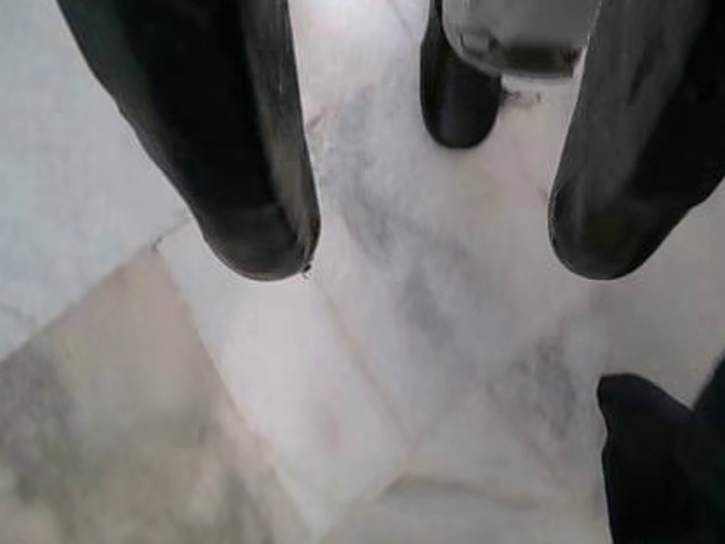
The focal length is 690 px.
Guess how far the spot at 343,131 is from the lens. around 61.1cm
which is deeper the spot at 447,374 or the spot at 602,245 the spot at 447,374
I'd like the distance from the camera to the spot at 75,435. around 63.2cm
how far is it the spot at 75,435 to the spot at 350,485 around 24.7cm
